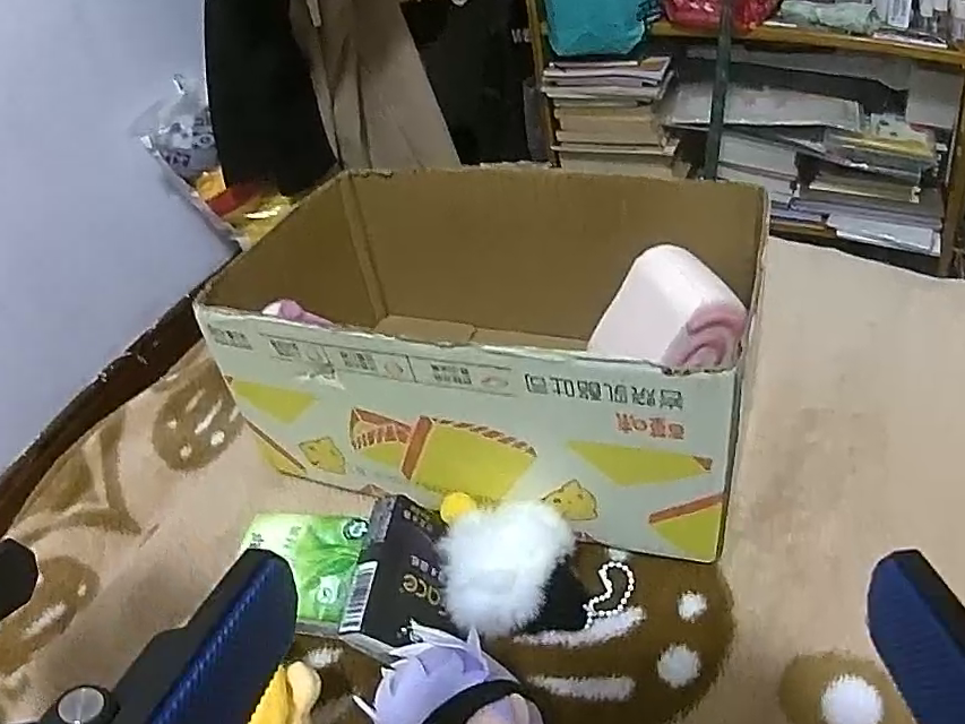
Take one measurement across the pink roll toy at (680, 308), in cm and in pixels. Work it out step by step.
Actual span ≈ 6.5 cm
Opposite edges: (615, 296), (747, 322)
Span in pixels = √((747 − 615)² + (322 − 296)²) = 135 px
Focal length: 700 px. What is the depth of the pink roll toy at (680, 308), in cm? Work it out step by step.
Distance = focal length × actual span ÷ span in pixels = 700 × 6.5 ÷ 135 = 33.7 cm
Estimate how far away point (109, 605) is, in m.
0.297
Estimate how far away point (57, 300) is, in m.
0.916
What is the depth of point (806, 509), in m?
0.308
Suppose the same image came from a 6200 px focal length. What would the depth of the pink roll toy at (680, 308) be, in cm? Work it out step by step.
Distance = focal length × actual span ÷ span in pixels = 6200 × 6.5 ÷ 135 = 298.5 cm
